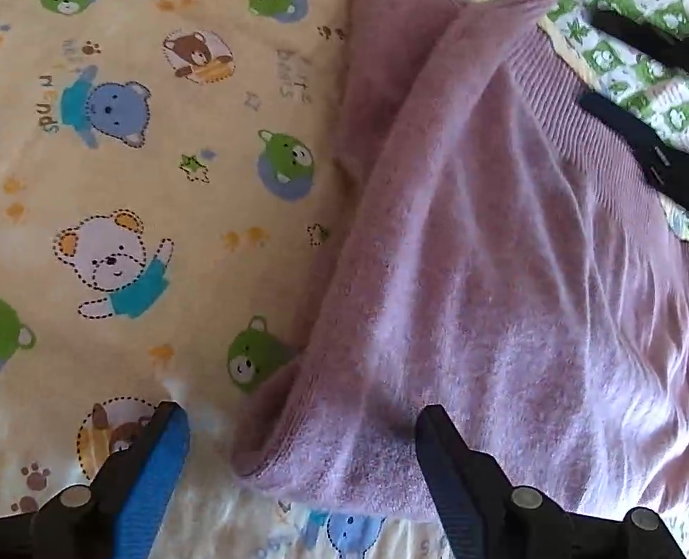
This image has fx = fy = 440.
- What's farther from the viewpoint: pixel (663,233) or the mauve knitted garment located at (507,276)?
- Pixel (663,233) lies farther out.
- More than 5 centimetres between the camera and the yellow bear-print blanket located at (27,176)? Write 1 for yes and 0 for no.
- 1
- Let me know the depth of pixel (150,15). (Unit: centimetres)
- Its depth is about 14.4 centimetres.
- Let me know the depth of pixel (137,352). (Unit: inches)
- Roughly 4.6 inches.
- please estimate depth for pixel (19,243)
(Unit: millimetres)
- Pixel (19,243) sits about 102 millimetres away.
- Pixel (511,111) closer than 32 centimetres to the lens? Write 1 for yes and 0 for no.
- 1
